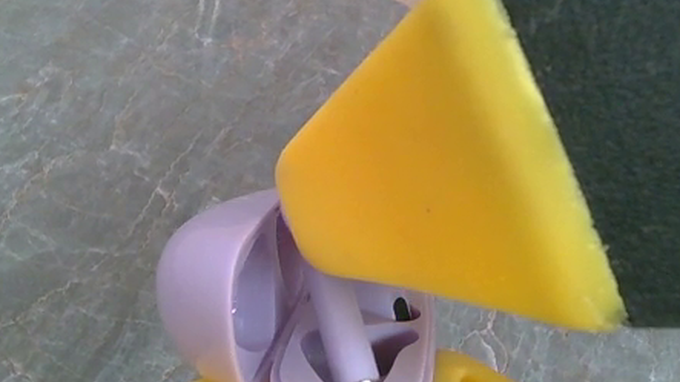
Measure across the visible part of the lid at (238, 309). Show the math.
True size ≈ 2.3 cm
Edge pixels: (202, 212), (266, 381)
Apparent size = √((266 − 202)² + (381 − 212)²) = 181 px
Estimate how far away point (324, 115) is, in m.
0.066
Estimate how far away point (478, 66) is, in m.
0.051
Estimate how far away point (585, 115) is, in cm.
4.9
